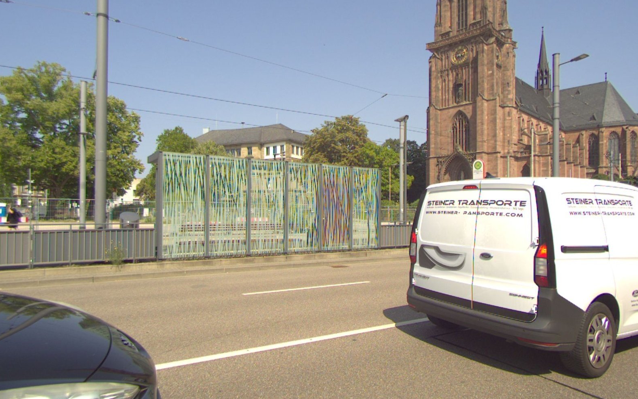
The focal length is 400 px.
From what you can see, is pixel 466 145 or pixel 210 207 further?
pixel 466 145

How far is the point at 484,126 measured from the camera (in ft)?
237

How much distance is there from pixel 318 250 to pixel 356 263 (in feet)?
4.94

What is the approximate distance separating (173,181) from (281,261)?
3.55 meters

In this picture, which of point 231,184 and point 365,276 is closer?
point 365,276

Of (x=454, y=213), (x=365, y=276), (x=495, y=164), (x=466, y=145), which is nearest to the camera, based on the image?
(x=454, y=213)

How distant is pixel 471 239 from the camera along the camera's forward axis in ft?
13.2

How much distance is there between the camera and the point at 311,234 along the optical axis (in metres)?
12.3

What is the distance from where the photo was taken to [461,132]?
75.8 meters

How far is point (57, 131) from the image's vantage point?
51.9 m

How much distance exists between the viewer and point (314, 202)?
40.9ft

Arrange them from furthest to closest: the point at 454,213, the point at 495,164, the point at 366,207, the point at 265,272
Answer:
the point at 495,164 > the point at 366,207 > the point at 265,272 > the point at 454,213

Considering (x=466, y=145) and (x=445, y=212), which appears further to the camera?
(x=466, y=145)

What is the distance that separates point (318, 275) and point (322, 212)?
11.7 feet

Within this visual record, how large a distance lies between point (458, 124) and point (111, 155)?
2397 inches

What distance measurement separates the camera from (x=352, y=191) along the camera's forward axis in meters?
13.3

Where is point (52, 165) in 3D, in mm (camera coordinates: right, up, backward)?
(-37154, 4561, -54034)

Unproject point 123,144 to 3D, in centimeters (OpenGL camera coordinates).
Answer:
(-3122, 833, -6232)

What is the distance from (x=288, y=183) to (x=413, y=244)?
297 inches

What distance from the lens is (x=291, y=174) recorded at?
1198 cm

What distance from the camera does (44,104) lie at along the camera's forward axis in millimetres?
49360

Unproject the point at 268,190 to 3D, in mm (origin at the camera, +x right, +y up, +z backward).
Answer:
(-1457, 253, -11480)

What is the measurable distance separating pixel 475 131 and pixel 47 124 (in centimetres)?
6650
